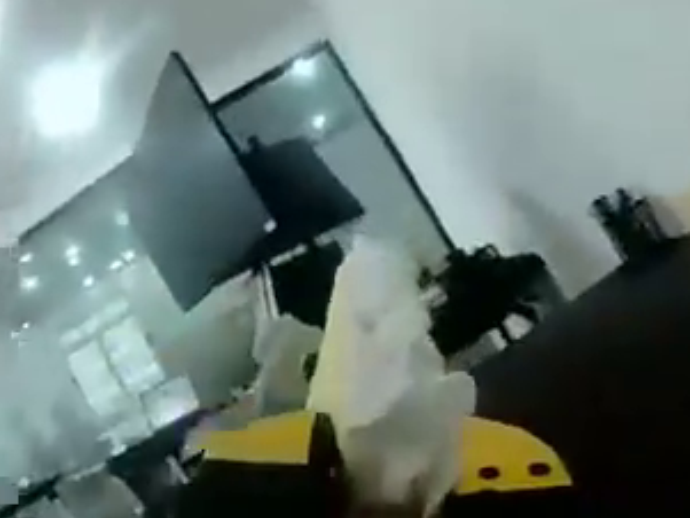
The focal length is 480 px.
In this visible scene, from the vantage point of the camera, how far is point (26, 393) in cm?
309.0

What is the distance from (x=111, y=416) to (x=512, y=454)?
3597 mm

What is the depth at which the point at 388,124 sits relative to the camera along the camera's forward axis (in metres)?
2.579

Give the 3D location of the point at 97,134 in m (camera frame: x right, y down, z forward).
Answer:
(-1.452, -0.672, 2.491)

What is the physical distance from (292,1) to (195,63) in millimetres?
625

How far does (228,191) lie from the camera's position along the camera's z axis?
2.636 feet

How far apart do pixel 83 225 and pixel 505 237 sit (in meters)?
2.718

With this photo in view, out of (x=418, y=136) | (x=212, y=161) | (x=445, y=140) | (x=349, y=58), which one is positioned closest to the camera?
(x=212, y=161)

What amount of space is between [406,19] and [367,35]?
57.8cm

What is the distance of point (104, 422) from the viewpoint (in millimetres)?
3019

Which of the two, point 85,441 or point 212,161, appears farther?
point 85,441

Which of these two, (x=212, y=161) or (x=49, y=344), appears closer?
(x=212, y=161)

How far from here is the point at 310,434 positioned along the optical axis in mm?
98

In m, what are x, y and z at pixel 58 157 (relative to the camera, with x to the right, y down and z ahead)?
(-1.701, -0.534, 2.458)

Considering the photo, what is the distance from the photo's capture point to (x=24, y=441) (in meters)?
3.106

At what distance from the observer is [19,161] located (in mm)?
2272

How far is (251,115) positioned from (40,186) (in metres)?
1.456

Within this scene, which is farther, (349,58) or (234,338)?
(234,338)

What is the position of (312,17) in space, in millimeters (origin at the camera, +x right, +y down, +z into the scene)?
(-208, -1389, 2560)

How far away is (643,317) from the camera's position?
0.532m

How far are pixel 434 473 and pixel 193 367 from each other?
9.759 feet

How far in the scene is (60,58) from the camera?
1828 mm

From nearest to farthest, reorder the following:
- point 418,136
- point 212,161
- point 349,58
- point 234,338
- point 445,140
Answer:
point 212,161
point 445,140
point 418,136
point 349,58
point 234,338
